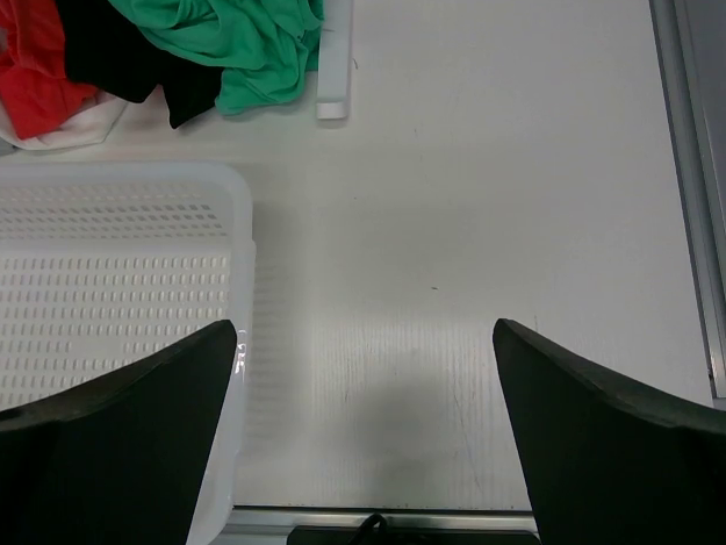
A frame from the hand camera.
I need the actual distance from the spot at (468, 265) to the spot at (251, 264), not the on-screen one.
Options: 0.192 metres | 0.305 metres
0.192 metres
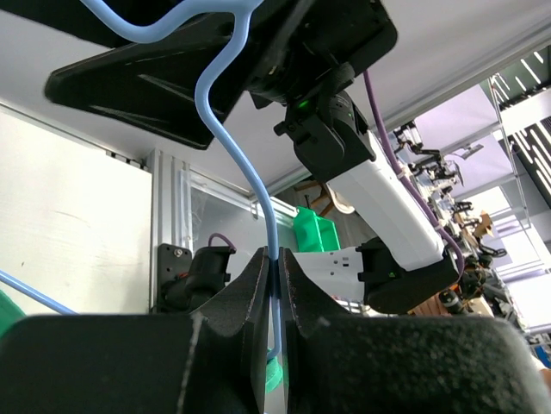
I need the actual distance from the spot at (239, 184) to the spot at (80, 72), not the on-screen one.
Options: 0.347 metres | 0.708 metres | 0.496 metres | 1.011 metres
0.708 metres
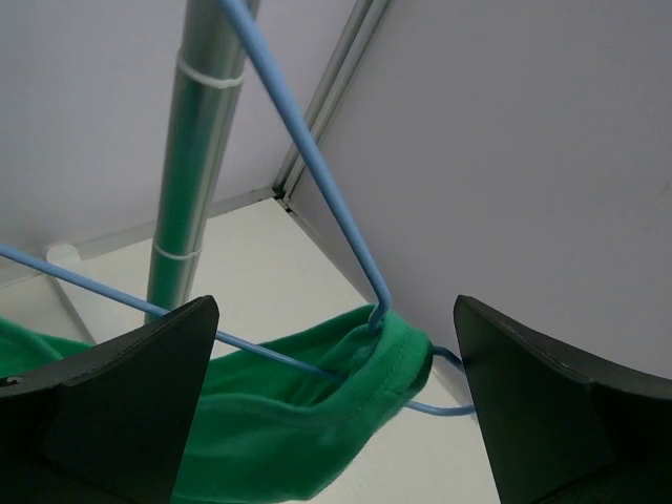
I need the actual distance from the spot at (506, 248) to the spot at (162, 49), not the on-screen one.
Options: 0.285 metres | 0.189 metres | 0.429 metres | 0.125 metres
0.429 metres
